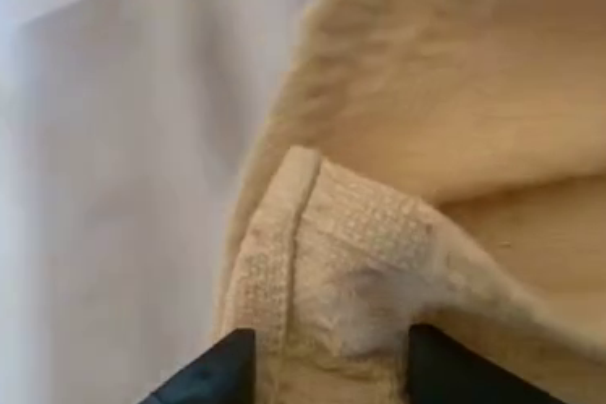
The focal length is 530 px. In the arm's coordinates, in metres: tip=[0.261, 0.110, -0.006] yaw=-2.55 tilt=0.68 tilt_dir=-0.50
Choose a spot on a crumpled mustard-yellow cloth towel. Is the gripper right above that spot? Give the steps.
Crumpled mustard-yellow cloth towel: pixel (469, 276)
Where the gripper would land: (335, 349)
Offset right in the picture ≈ 0.027 m
Offset up in the picture ≈ 0.012 m
Picture right, in the arm's axes = (cos(yaw), sin(yaw)) = (cos(-2.55), sin(-2.55)) = (-0.830, -0.558)
Picture up, in the arm's axes = (-sin(yaw), cos(yaw)) = (0.558, -0.830)
Move = offset right · picture right + offset up · picture up = 0.027 · (-0.830, -0.558) + 0.012 · (0.558, -0.830) = (-0.016, -0.025) m
New position = tip + move = (0.261, 0.110) + (-0.016, -0.025) = (0.245, 0.085) m
Distance to move = √((-0.016)² + (-0.025)²) = 0.030 m
Lined up (within 0.02 m)? 0.030 ≥ 0.02, so no
